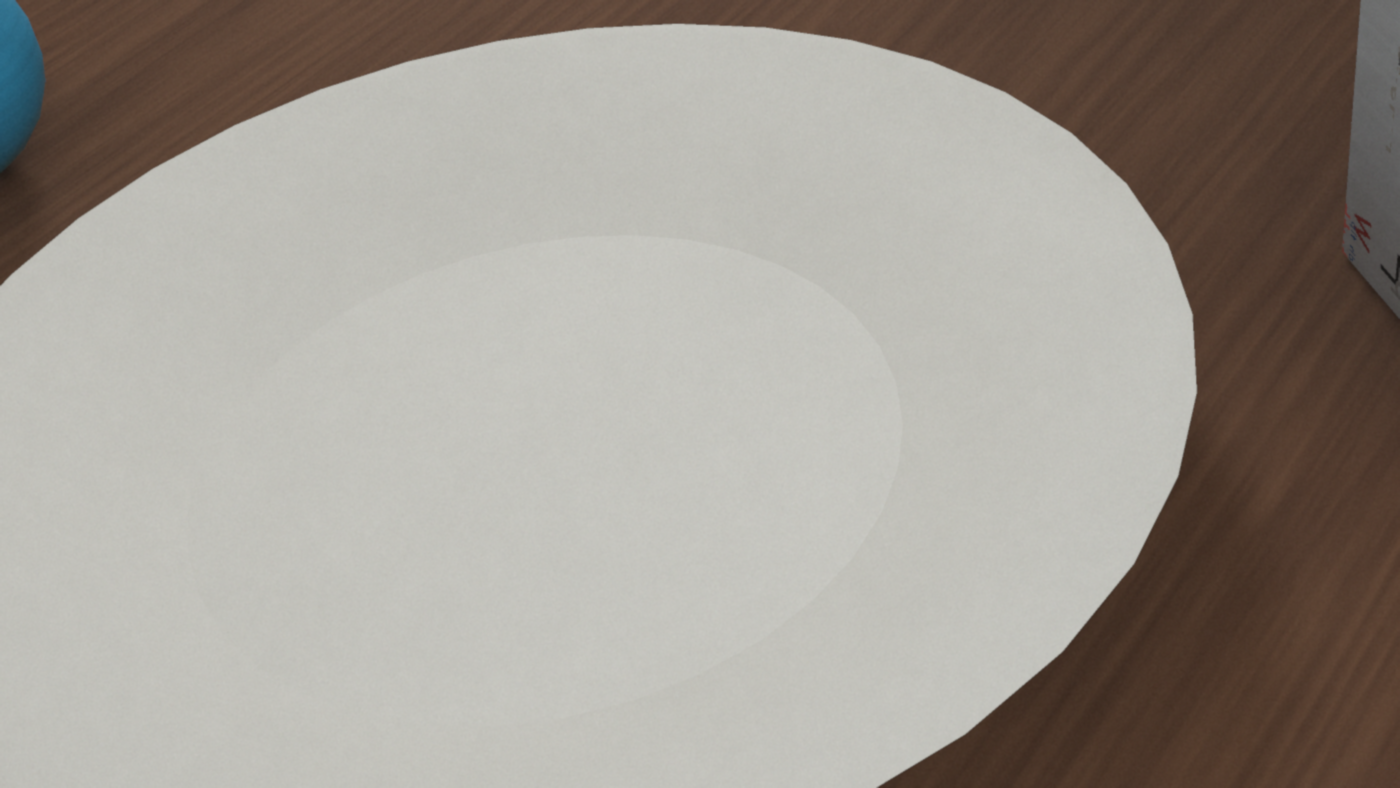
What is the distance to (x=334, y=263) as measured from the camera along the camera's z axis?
32.8 centimetres

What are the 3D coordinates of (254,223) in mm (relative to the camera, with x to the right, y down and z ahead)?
(-73, -28, 330)

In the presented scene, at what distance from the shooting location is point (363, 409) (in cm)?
30.3

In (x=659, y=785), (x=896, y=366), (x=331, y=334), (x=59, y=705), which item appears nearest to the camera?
(x=659, y=785)

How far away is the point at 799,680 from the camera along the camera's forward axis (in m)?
0.24

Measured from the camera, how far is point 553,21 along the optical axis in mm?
395

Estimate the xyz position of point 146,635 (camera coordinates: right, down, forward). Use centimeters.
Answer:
(-7.3, 3.2, 26.7)

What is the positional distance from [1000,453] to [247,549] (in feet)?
0.34

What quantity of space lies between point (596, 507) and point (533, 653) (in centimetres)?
2.7

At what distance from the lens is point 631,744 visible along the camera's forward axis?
0.784 feet

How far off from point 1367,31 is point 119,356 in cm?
18.9

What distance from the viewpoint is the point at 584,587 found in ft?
0.88

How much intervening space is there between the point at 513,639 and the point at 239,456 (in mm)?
62

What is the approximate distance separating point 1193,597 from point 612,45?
146 millimetres

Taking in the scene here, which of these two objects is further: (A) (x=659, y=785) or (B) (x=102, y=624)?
(B) (x=102, y=624)

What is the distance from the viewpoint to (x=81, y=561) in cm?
27.7

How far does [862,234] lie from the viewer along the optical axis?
0.31m

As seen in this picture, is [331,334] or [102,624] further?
[331,334]

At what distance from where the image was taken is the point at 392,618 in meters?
0.27

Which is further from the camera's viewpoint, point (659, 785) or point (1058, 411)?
point (1058, 411)

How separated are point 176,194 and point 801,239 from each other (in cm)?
10.3

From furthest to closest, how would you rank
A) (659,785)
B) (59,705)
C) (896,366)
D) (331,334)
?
(331,334) > (896,366) > (59,705) > (659,785)

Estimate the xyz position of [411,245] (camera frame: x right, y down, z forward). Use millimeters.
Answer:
(-47, -24, 331)
